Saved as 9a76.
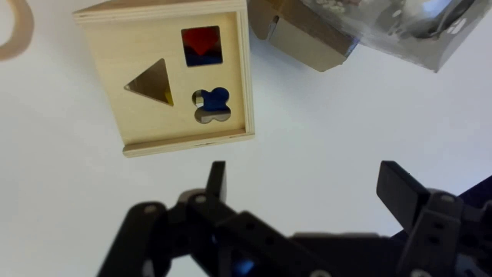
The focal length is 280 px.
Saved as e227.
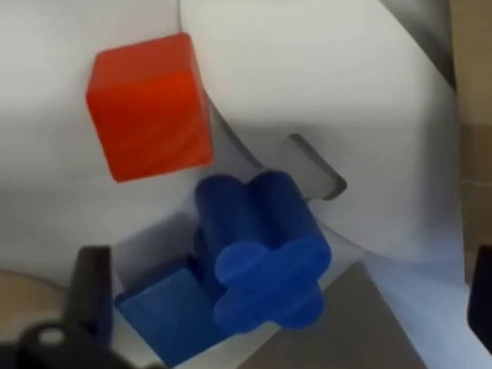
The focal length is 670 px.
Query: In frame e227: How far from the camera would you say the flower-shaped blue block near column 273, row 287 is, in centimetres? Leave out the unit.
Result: 19.6
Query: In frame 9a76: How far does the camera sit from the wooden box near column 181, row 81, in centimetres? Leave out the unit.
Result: 26.7
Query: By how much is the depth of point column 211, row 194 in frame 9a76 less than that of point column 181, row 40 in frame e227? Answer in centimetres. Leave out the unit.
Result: 7.0
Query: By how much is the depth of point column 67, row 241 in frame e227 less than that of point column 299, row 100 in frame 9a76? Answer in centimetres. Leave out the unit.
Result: 22.7
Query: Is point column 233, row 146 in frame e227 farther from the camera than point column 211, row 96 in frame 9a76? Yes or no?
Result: no
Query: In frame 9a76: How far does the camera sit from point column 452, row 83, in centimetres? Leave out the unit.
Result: 48.2
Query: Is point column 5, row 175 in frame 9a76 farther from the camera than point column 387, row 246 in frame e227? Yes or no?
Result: yes
